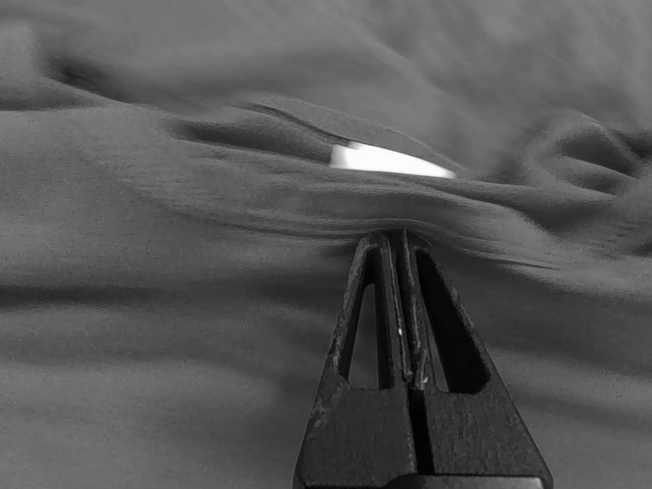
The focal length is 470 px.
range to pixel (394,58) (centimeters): 15.7
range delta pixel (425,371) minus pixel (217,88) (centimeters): -6.4
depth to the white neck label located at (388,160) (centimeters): 12.1
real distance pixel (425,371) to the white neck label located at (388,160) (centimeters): 6.0
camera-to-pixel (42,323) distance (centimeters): 10.9
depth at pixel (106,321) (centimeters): 11.1
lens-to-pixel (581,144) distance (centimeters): 12.6
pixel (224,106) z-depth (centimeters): 14.3
